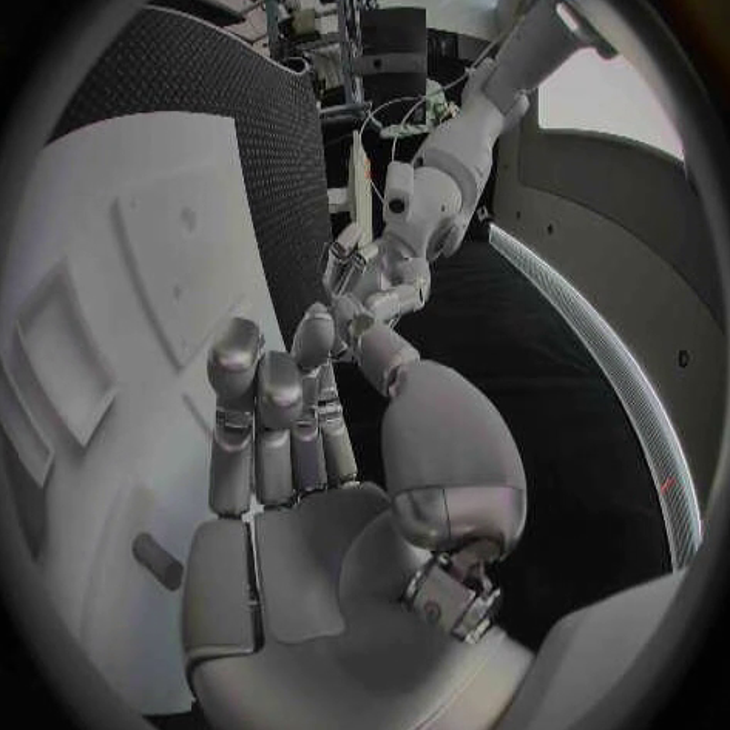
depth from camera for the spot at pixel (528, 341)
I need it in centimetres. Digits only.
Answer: 92.1
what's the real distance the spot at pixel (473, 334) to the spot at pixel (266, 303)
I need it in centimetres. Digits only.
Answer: 104.6
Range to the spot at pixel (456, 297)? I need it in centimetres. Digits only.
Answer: 126.4
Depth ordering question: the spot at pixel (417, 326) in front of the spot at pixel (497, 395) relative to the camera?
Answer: no
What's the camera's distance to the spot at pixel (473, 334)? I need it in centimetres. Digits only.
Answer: 100.6
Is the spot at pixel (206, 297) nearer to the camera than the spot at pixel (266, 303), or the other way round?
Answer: spot at pixel (206, 297)
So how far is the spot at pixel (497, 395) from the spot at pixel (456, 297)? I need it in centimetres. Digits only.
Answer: 69.3
